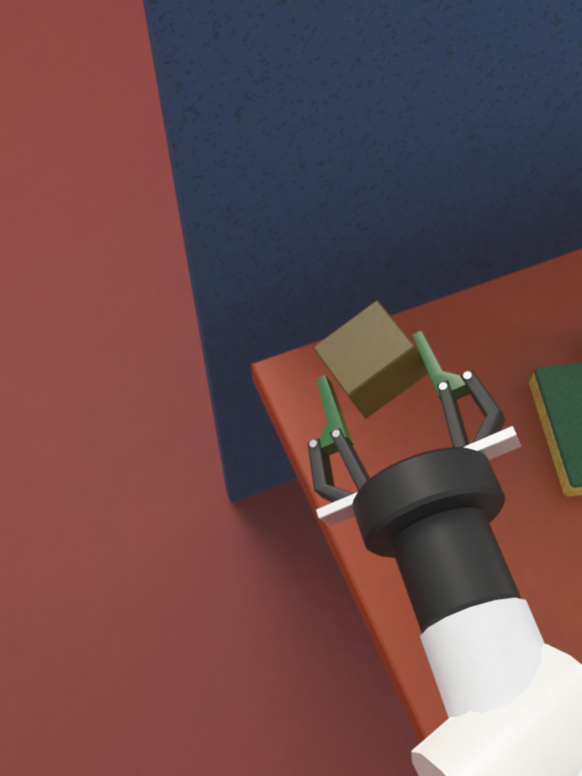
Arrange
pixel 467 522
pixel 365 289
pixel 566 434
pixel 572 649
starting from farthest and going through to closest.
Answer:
1. pixel 365 289
2. pixel 566 434
3. pixel 572 649
4. pixel 467 522

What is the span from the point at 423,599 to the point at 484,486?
0.216ft

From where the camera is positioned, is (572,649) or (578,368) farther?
(578,368)

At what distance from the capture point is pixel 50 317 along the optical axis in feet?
4.937

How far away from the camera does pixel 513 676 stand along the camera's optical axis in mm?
388

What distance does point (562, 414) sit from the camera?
0.687 metres

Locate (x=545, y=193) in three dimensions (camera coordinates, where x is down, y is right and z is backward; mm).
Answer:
(-221, 289, -955)

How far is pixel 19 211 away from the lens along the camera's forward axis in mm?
1632

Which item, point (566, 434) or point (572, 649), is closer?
point (572, 649)

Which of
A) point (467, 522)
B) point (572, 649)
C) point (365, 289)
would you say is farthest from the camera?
point (365, 289)

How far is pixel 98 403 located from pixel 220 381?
47.2 centimetres

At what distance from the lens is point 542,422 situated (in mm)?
706

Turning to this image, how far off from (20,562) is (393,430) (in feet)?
2.583

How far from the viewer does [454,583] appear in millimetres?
415

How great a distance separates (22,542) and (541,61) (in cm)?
98.5

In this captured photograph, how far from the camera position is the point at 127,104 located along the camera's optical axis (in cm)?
178.5

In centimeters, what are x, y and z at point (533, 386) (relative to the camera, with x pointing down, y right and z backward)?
(-0.2, 20.7, -71.7)

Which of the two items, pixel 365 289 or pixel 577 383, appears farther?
pixel 365 289

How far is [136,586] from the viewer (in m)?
1.253

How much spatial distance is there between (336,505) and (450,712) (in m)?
0.126

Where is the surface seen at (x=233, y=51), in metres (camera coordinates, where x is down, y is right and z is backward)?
(-0.253, -0.043, -0.630)

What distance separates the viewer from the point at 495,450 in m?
0.464

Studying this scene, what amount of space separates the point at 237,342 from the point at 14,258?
79.2cm
